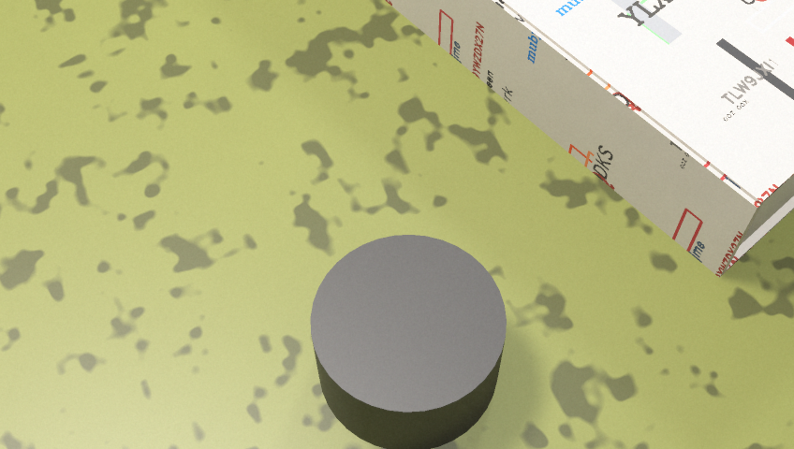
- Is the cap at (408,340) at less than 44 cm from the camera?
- yes
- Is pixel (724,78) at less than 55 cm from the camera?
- yes
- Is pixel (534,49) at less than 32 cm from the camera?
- yes
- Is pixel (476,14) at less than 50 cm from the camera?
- yes
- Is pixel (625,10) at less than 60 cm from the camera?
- yes
